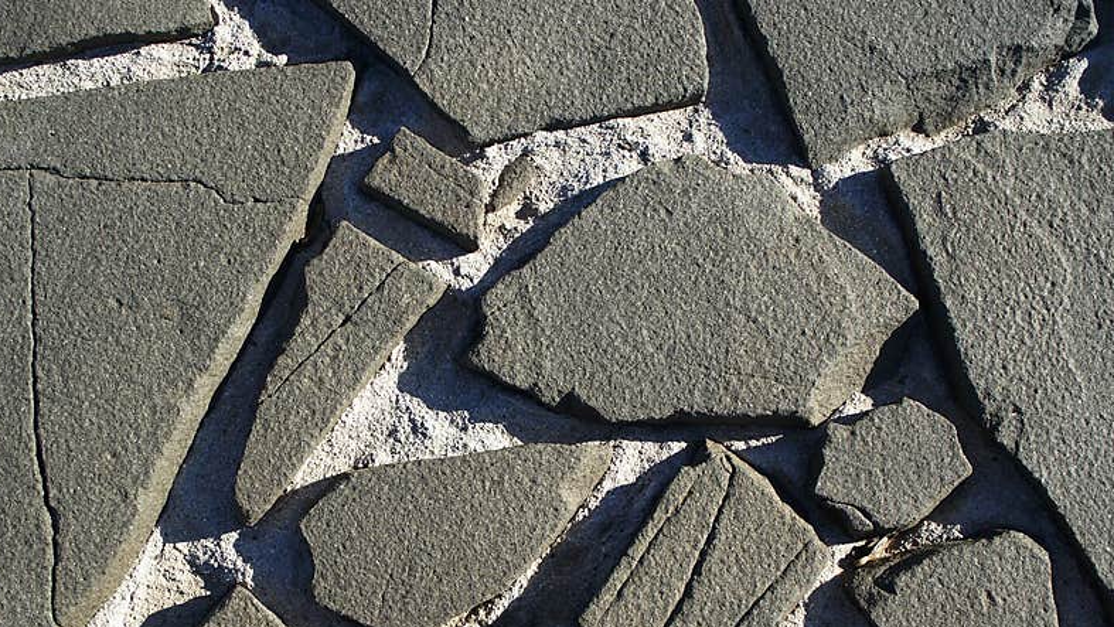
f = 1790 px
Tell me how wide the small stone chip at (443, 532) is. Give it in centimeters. 9.9 cm
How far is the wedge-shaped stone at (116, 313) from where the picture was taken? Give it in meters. I'd say 1.136 m.
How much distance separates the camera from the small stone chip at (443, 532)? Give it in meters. Roughly 1.122 m from the viewpoint.
